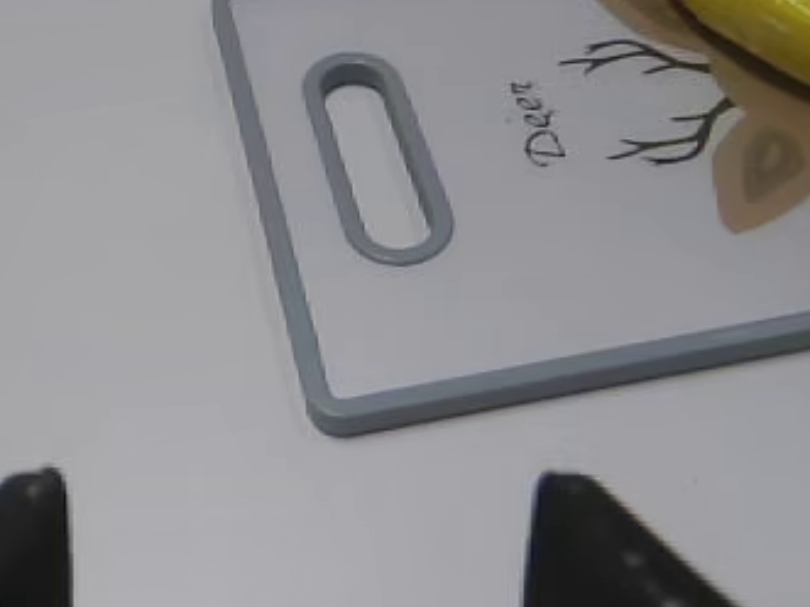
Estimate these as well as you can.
forward reach from the gripper tips to the grey-rimmed board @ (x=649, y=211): 30.6 centimeters
the grey-rimmed board lateral displacement from the fingertips: 13.0 centimeters right
